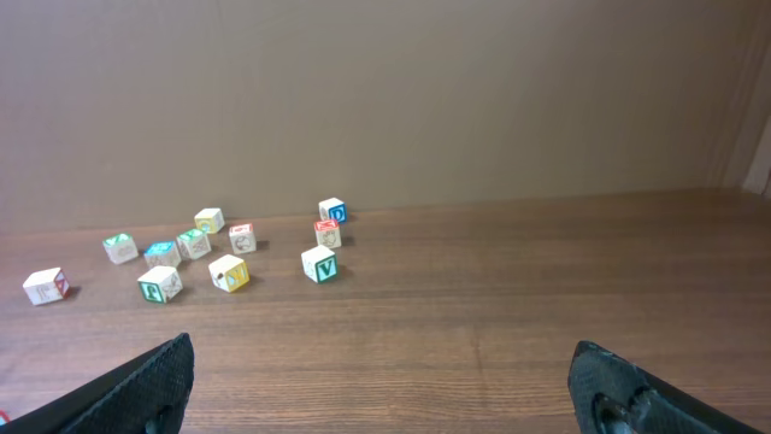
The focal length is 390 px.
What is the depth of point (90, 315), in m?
0.43
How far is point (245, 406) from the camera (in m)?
0.31
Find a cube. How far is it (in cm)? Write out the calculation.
Location: (46, 285)
Edges: (42, 270), (50, 302)
Apparent span = √((50 − 42)² + (302 − 270)²) = 33 px
Real span ≈ 3.9 cm
Depth = focal length × real span / apparent span = 390 × 3.9 / 33 = 46.1 cm
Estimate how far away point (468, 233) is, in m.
0.53
